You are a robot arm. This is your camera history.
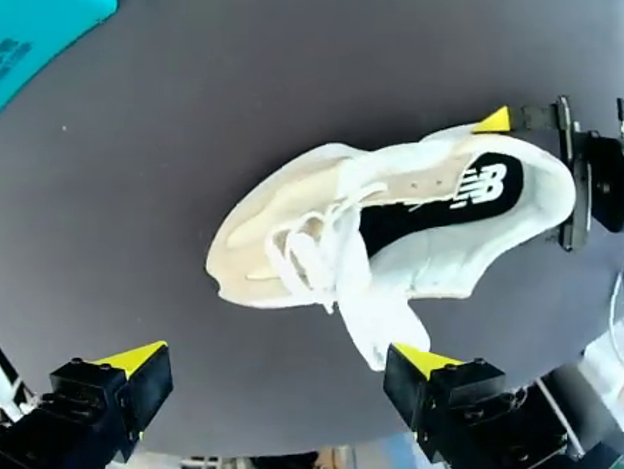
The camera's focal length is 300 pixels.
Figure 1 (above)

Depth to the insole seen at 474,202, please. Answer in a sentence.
The range from the camera to the insole seen at 474,202 is 22.7 centimeters.
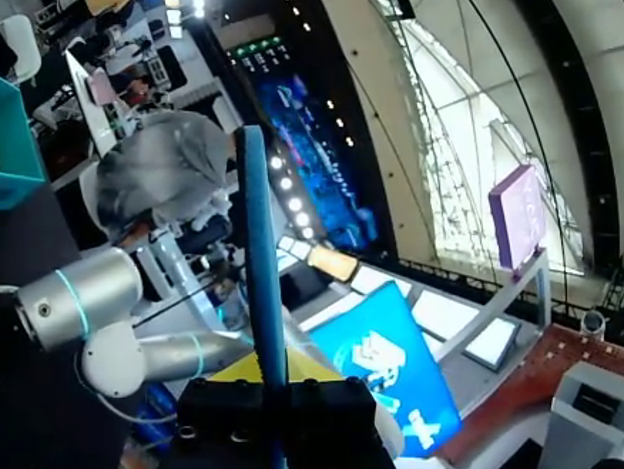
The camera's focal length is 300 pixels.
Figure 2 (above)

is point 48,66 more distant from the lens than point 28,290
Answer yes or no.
Yes
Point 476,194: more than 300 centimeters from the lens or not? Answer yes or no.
Yes
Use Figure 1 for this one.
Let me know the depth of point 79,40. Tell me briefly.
The camera sees point 79,40 at a depth of 19.1 centimeters.
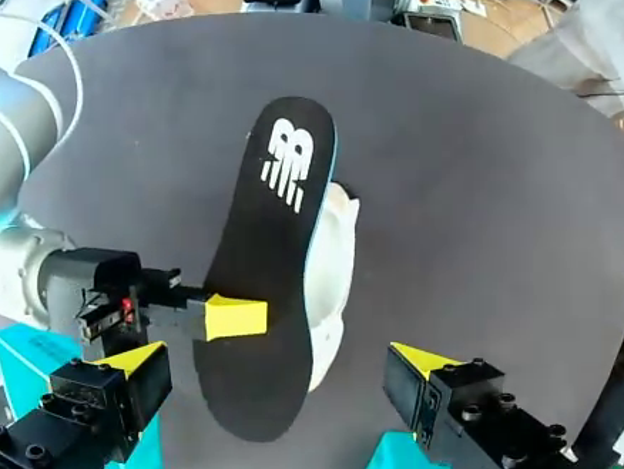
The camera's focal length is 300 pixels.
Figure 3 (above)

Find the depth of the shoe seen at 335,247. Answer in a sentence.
From the lens, the shoe seen at 335,247 is about 33.2 centimeters away.
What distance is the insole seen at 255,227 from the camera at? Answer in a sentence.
The scene depth at the insole seen at 255,227 is 19.0 centimeters.
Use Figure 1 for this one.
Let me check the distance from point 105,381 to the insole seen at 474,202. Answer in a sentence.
A straight line from point 105,381 to the insole seen at 474,202 would be 26.4 centimeters long.
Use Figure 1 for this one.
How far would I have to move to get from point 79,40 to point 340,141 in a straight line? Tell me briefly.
The straight-line distance between point 79,40 and point 340,141 is 29.3 centimeters.
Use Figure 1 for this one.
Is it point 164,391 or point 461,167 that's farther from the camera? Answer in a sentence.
Out of point 164,391 and point 461,167, the one further from the camera is point 461,167.
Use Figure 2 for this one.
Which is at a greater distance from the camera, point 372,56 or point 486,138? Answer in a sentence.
Ranking point 372,56 and point 486,138 by depth, the farther comes out as point 372,56.
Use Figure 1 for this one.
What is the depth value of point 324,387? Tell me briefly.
The distance from the camera to point 324,387 is 34.6 centimeters.
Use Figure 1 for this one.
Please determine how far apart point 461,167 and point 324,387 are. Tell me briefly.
Point 461,167 and point 324,387 are 30.4 centimeters apart.
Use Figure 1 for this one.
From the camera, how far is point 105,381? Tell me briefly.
The distance from the camera to point 105,381 is 6.0 centimeters.
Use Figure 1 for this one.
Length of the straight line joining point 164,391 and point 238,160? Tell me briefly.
The Euclidean distance from point 164,391 to point 238,160 measures 20.0 centimeters.
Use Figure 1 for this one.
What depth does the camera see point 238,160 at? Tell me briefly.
The distance between the lens and point 238,160 is 24.9 centimeters.
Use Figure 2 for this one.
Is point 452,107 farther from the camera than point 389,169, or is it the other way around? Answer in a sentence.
As for point 452,107 and point 389,169, the farther away is point 389,169.
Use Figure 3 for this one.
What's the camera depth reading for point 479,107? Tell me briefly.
Measured from the camera, point 479,107 is 38.1 centimeters away.
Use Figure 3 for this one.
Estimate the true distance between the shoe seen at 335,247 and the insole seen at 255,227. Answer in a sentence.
Measured point to point, the shoe seen at 335,247 and the insole seen at 255,227 are 15.5 centimeters apart.
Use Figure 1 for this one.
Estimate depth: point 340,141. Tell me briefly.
Point 340,141 is at a depth of 24.6 centimeters.
